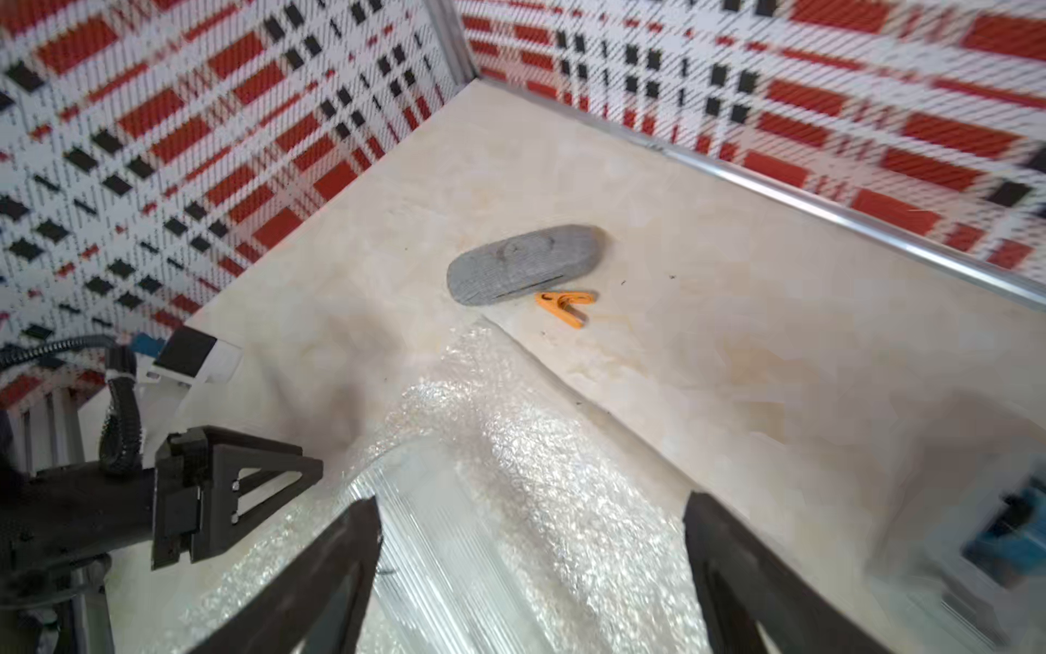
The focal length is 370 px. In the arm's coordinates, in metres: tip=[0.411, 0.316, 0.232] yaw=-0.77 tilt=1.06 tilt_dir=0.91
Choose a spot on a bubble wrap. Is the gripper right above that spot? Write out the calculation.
Bubble wrap: pixel (590, 546)
Spot straight below the gripper: (581, 566)
Gap right in the picture ~ 0.008 m
Gap up in the picture ~ 0.012 m
Picture right, in the arm's axes = (cos(yaw), sin(yaw)) = (cos(-0.77), sin(-0.77)) = (0.718, -0.696)
Picture up, in the arm's axes = (-sin(yaw), cos(yaw)) = (0.696, 0.718)
Move = gap right * picture right + gap up * picture up = 0.008 * (0.718, -0.696) + 0.012 * (0.696, 0.718) = (0.014, 0.003) m
Target = tip + move = (0.411, 0.316) + (0.014, 0.003) = (0.425, 0.319) m
Length of the move = sqrt(0.014**2 + 0.003**2) = 0.014 m
Lined up (within 0.02 m)? 0.014 < 0.02, so yes
